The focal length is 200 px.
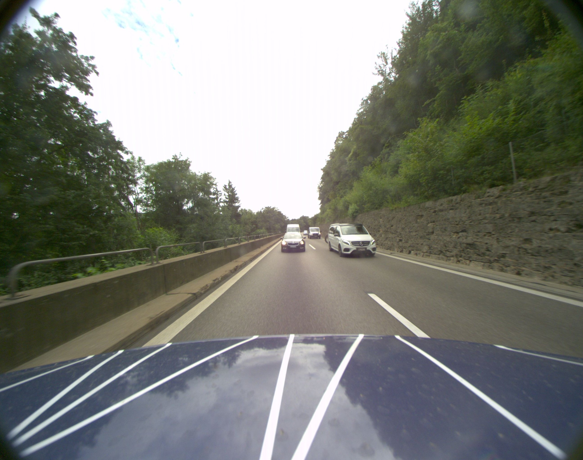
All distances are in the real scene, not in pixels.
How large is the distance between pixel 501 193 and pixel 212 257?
10240mm

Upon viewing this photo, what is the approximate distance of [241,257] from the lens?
11.8m

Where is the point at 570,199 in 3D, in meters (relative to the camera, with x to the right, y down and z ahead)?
(6.82, -0.81, 5.02)

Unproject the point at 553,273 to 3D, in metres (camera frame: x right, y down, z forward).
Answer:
(6.40, 1.02, 5.02)

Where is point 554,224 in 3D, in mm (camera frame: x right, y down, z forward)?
(6680, -205, 5224)

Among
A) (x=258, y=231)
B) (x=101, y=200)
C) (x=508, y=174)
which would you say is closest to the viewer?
(x=508, y=174)

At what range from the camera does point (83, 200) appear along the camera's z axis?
8.16 metres

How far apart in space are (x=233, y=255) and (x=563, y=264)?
1081cm

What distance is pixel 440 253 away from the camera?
888 centimetres

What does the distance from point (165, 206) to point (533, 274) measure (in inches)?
985

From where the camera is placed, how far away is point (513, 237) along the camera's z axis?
6.08 metres

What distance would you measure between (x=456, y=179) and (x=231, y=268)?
1068 cm

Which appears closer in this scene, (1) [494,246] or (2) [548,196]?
(2) [548,196]

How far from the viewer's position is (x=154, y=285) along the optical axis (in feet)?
14.6

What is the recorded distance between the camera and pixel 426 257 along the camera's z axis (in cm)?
967

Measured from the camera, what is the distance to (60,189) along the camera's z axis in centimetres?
829

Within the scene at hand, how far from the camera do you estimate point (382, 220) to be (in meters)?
15.8

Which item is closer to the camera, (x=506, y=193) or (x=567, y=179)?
(x=567, y=179)

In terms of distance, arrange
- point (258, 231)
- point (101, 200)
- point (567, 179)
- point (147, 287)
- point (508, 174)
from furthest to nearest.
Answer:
point (258, 231)
point (101, 200)
point (508, 174)
point (567, 179)
point (147, 287)

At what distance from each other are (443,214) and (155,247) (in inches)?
612

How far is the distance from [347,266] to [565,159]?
24.3ft

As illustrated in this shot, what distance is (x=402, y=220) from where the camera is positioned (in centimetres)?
1286

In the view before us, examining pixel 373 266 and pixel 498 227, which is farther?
pixel 373 266
